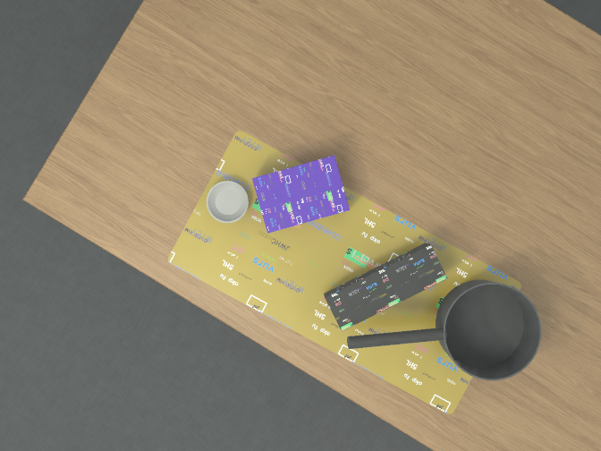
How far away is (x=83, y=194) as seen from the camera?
1.45 m

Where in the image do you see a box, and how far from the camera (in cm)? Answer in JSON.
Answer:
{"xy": [385, 285], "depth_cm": 137.4}

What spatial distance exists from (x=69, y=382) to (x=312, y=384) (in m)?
0.65

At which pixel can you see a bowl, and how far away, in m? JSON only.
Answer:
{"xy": [227, 201], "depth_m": 1.441}

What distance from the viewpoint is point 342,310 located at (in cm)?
137.5

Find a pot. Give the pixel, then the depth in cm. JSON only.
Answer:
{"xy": [477, 330], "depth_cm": 144.2}

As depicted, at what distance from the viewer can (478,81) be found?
4.727ft

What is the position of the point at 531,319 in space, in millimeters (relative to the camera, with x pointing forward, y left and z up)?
(1390, -411, -166)

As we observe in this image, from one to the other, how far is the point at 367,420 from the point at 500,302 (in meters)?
0.76

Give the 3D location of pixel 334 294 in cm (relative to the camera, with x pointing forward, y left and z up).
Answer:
(137.5, -5.9, -12.2)

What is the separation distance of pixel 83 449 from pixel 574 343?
1311 millimetres

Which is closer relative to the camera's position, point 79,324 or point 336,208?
point 336,208

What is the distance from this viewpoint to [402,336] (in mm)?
1340

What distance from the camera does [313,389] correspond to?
2076 mm

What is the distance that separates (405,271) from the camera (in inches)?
54.09

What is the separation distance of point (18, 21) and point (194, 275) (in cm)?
104.2

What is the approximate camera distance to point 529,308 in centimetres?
138.2

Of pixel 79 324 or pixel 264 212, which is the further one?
pixel 79 324

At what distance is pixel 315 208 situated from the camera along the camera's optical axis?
54.62 inches
